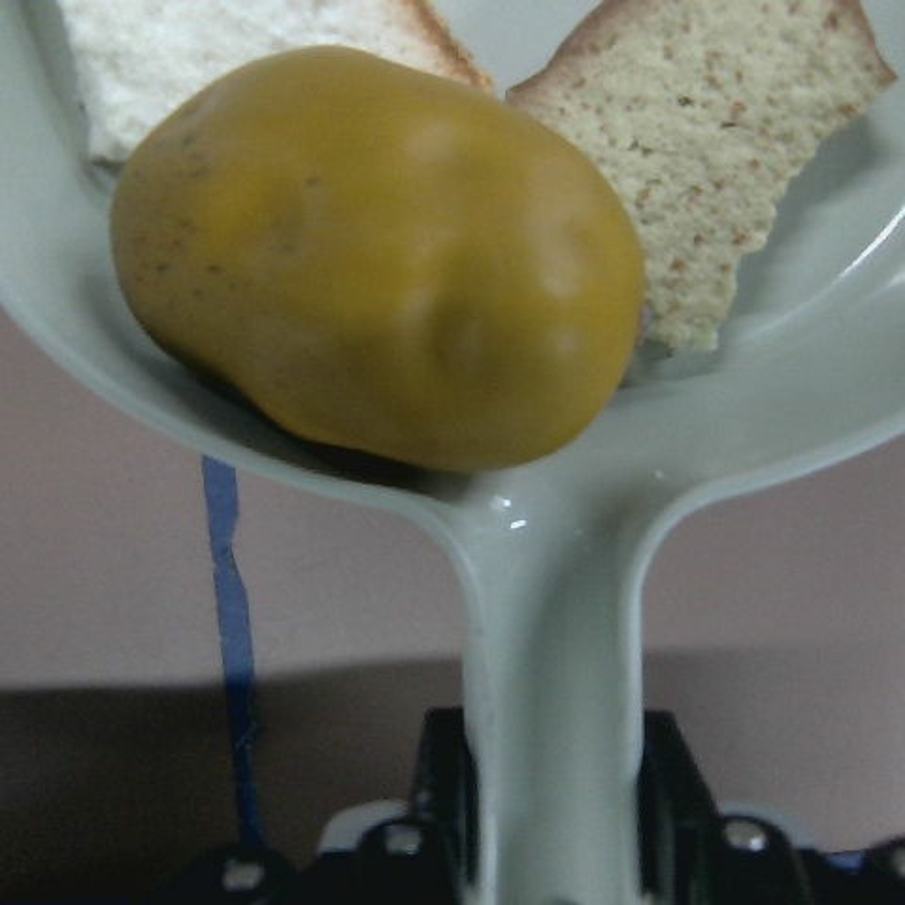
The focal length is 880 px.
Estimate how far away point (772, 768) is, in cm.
30.5
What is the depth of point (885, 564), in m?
0.295
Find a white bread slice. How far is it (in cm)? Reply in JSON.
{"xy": [698, 102], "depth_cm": 19.2}
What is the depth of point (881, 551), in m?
0.294
